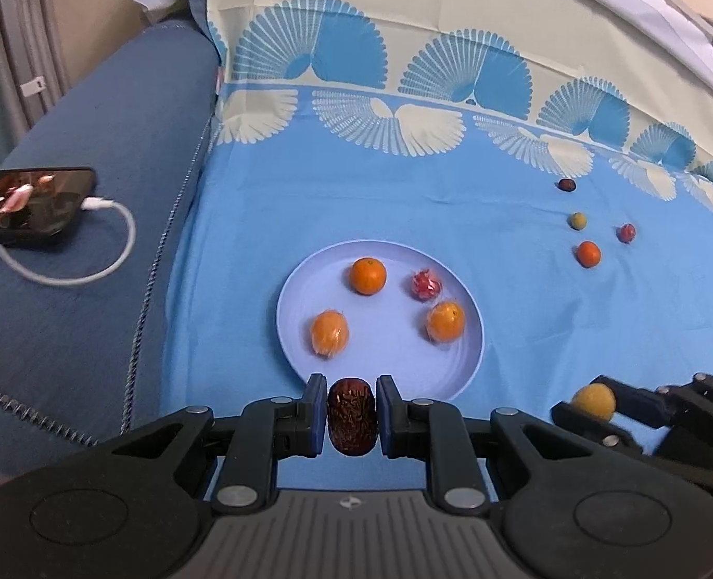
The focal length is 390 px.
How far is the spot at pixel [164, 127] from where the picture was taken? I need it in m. 0.362 m
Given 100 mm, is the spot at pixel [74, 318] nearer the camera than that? no
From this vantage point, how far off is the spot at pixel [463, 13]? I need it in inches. 21.1 in
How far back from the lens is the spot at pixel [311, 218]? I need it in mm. 465 mm
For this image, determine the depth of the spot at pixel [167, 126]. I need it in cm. 36.9 cm
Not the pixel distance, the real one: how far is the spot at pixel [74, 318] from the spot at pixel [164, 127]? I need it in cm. 25.3 cm
